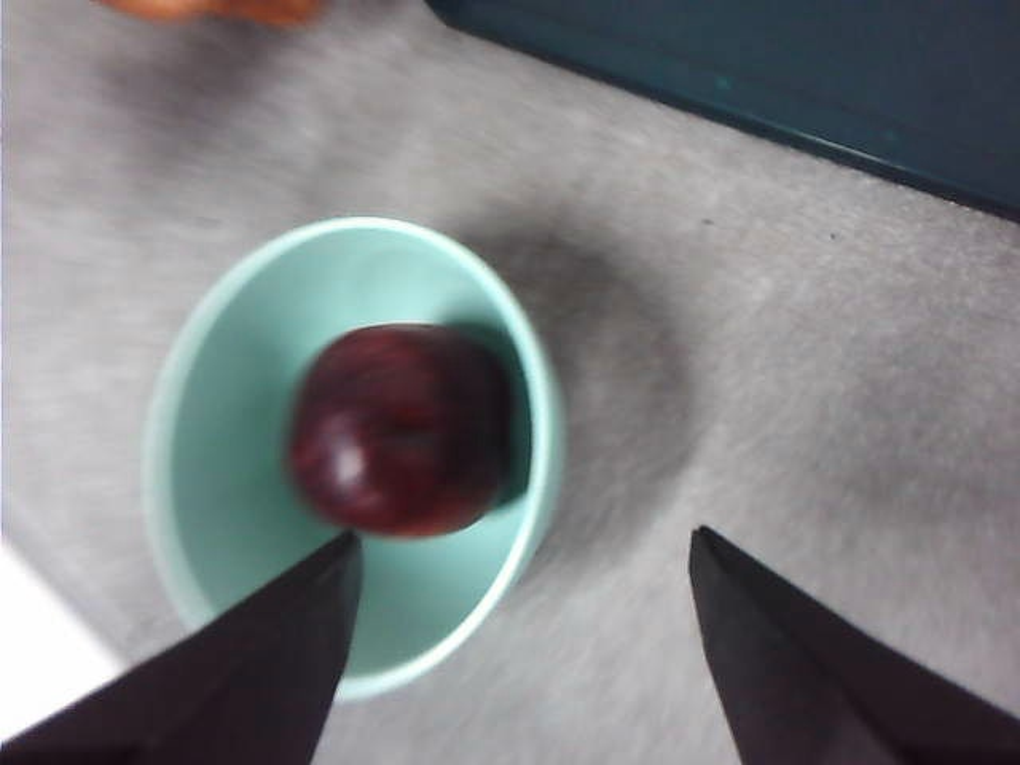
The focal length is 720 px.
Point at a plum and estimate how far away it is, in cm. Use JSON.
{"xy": [407, 427], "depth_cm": 17.2}
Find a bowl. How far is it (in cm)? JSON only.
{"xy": [214, 407], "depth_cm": 20.1}
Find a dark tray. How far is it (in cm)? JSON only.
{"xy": [799, 64], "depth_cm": 20.2}
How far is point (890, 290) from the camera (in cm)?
18.8
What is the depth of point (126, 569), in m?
0.279
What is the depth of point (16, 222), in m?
0.336
